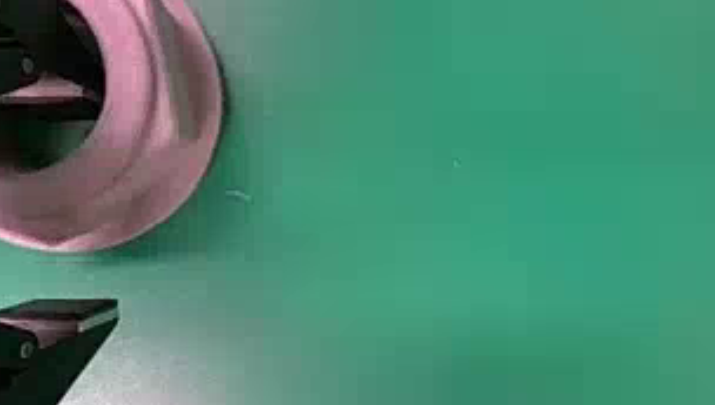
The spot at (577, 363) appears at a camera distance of 21 centimeters.
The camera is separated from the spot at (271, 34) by 20 centimeters.
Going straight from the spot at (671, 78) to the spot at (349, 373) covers 18 centimeters.
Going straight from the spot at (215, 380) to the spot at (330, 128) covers 11 centimeters.
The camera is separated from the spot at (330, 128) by 20 centimeters.
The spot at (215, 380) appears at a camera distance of 20 centimeters.
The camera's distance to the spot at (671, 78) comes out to 21 centimeters.
